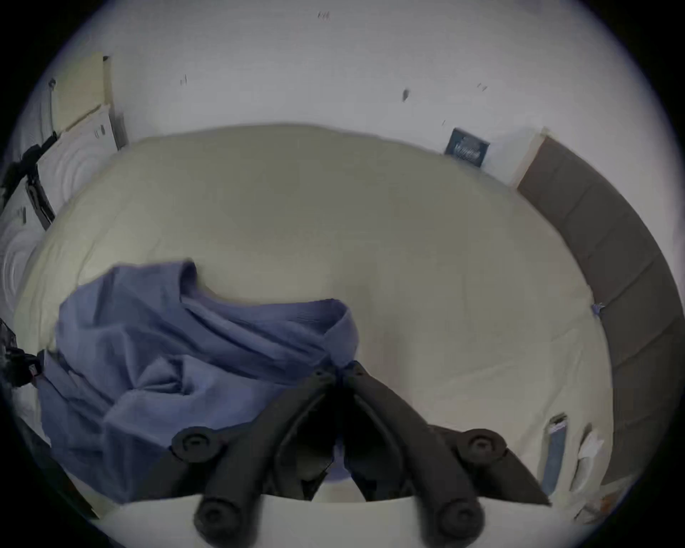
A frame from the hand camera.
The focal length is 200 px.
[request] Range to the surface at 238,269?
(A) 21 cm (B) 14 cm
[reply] (A)
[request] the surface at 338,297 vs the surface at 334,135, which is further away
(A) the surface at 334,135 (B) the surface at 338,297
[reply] (A)
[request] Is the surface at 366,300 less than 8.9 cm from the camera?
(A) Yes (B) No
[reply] (B)
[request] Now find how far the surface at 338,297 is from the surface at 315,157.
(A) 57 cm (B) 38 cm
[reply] (B)
